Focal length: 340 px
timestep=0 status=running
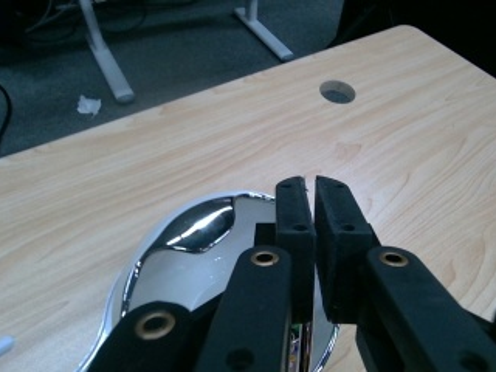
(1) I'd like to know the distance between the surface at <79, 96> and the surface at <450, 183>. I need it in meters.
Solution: 1.376 metres
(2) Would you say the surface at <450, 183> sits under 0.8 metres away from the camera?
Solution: yes
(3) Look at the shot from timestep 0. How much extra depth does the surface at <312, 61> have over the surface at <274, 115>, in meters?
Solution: 0.073 metres
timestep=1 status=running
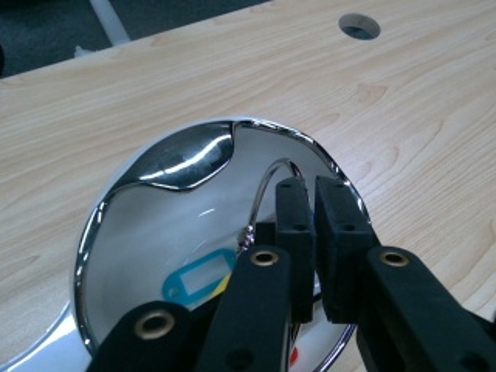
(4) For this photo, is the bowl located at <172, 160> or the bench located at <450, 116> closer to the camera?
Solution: the bowl
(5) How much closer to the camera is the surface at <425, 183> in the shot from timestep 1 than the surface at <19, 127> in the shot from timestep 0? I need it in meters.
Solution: 0.982 metres
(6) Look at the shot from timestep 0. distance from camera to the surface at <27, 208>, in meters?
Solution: 0.322 metres
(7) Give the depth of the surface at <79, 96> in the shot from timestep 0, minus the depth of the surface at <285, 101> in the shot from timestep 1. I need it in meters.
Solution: 1.050 metres
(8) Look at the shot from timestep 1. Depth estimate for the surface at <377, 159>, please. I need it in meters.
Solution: 0.283 metres
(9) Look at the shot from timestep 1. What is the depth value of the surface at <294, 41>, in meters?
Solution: 0.358 metres
